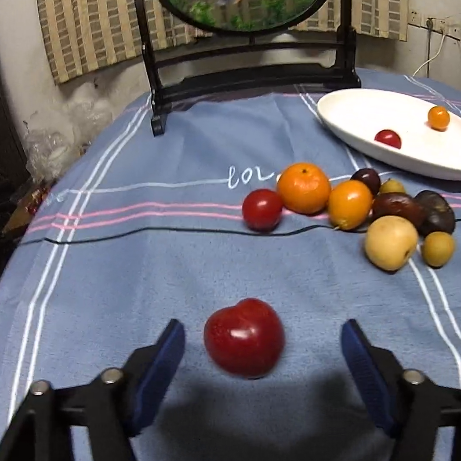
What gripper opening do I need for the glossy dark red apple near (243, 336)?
4 centimeters
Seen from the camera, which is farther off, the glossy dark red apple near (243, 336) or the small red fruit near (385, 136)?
the small red fruit
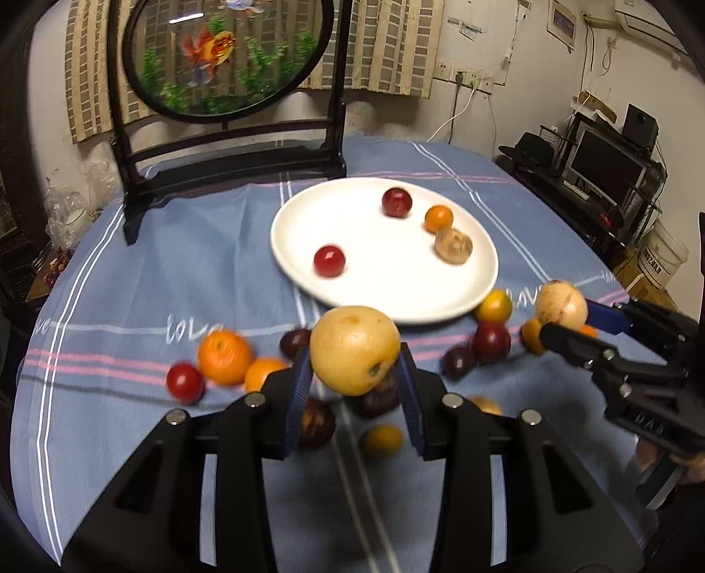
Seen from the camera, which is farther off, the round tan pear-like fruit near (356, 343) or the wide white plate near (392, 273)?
the wide white plate
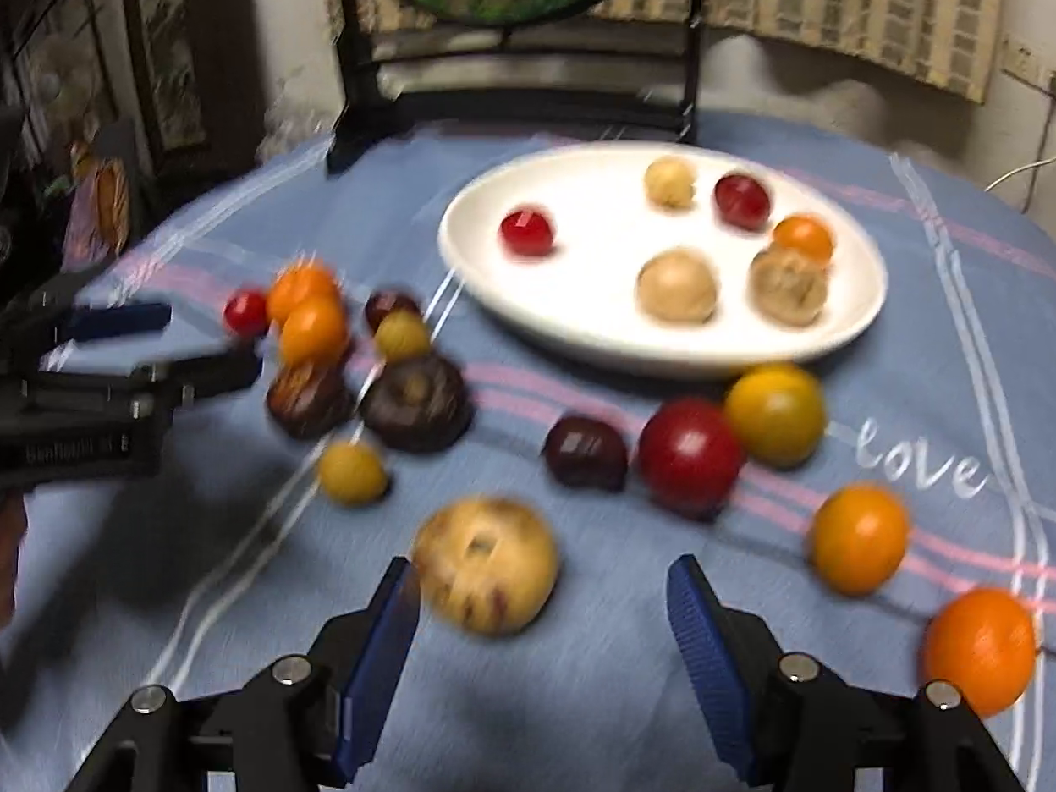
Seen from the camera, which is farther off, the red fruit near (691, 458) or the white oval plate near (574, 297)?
the white oval plate
